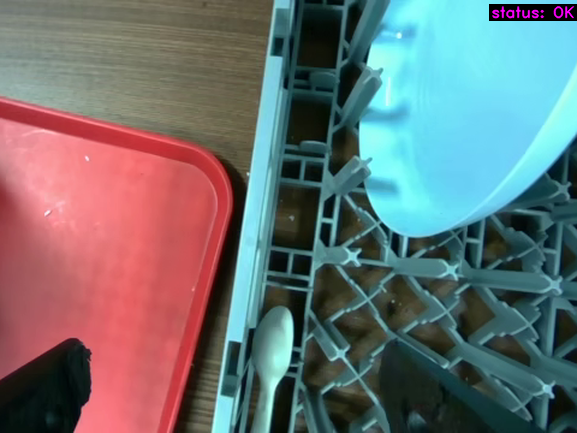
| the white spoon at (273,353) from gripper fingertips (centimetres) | 18.6 |
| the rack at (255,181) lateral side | right |
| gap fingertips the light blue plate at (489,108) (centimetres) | 16.1 |
